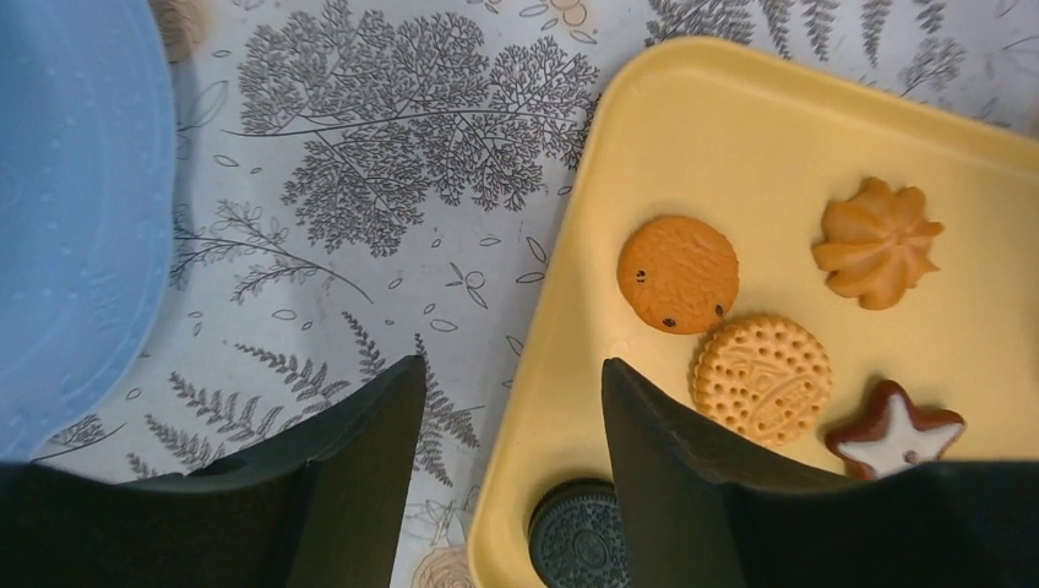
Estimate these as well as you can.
**Is the 0.02 m opening of the gripper too small for the round brown biscuit at (676, 276)? Yes or no?**
yes

**the move from the round brown biscuit at (676, 276) to the dark sandwich biscuit at (576, 533) in camera left/right, up/down, forward/back? In m, please.**
0.035 m left, then 0.094 m down, then 0.005 m forward

**Could you check if the dark sandwich biscuit at (576, 533) is to the left or right of the dotted biscuit at (760, 379) in this image?**
left

**Moving the dotted biscuit at (760, 379) toward the round brown biscuit at (676, 276): up or down, as seen in the picture?**
up

